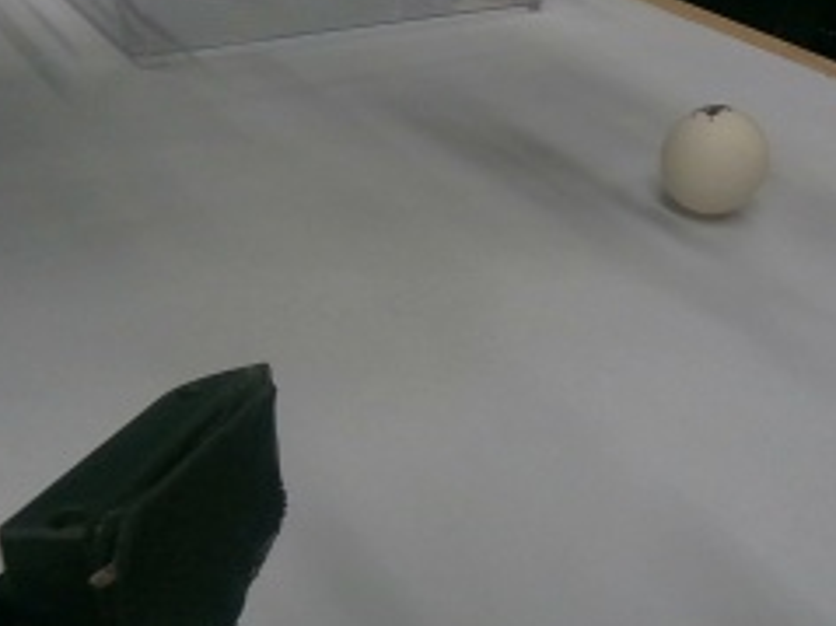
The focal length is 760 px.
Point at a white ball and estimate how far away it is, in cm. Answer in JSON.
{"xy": [715, 155], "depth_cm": 27.1}
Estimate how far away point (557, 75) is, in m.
0.39
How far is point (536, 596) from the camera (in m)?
0.16
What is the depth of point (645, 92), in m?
0.39
